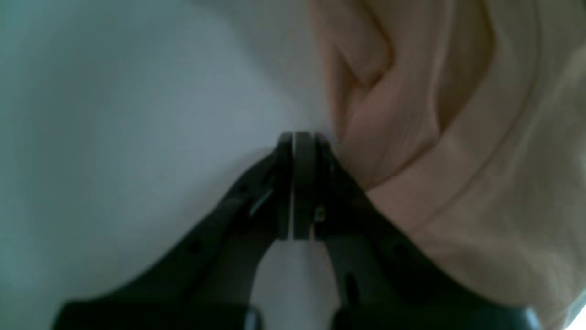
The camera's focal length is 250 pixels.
Measure how far the spot at pixel (95, 114) and the spot at pixel (284, 47) are from each other. (in mm) A rough figure will do. Reply in plain English.
Answer:
The spot at pixel (284, 47) lies at a distance from the spot at pixel (95, 114) of about 105 mm.
Measure how far the spot at pixel (87, 143) and the spot at pixel (31, 255) are from each other. (in mm) A rough figure will do. Reply in plain English.
Answer:
The spot at pixel (31, 255) lies at a distance from the spot at pixel (87, 143) of about 60 mm.
Measure how far the spot at pixel (238, 122) and the spot at pixel (374, 84) are from each other. (in mm) A rough figure will do. Reply in plain English.
Answer:
The spot at pixel (374, 84) lies at a distance from the spot at pixel (238, 122) of about 73 mm.
depth from camera for the spot at pixel (31, 255)
(in mm) A rough figure will do. Reply in plain English.
Answer:
The spot at pixel (31, 255) sits 119 mm from the camera.
depth from camera for the spot at pixel (238, 122)
(in mm) A rough figure will do. Reply in plain English.
Answer:
Along the camera's viewing axis, the spot at pixel (238, 122) is 128 mm out.
Give the depth of the spot at pixel (341, 120) relative to the camera. (in mm) A rough figure will do. Reply in plain English.
Answer:
From where the picture was taken, the spot at pixel (341, 120) is about 123 mm away.
The spot at pixel (374, 84) — depth in mm? A rough figure will do. Reply in plain English.
Answer:
The estimated depth of the spot at pixel (374, 84) from the camera is 127 mm.
is the camera less than 95 mm away from the spot at pixel (95, 114)
Yes or no?
Answer:
no
